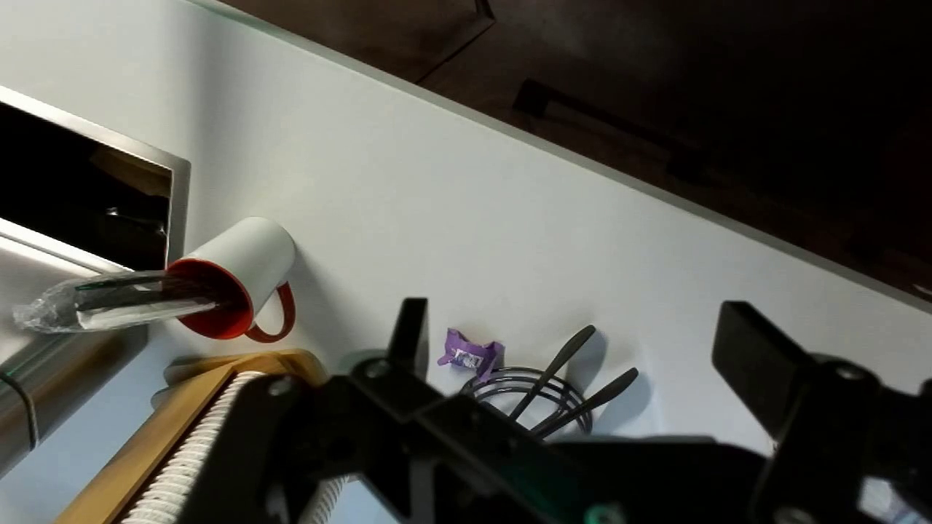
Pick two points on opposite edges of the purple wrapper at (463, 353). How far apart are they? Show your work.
True span ≈ 6.0 cm
Edge pixels: (444, 347), (495, 363)
Span in the image = √((495 − 444)² + (363 − 347)²) = 53 px
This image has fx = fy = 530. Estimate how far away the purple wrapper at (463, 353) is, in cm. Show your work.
Distance = focal length × true span ÷ span in the image = 530 × 6.0 ÷ 53 = 60.0 cm
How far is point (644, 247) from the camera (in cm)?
51.6
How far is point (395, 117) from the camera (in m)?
0.494
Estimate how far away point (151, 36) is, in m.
0.494
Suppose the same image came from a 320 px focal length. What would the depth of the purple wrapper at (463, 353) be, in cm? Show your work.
Distance = focal length × true span ÷ span in the image = 320 × 6.0 ÷ 53 = 36.2 cm
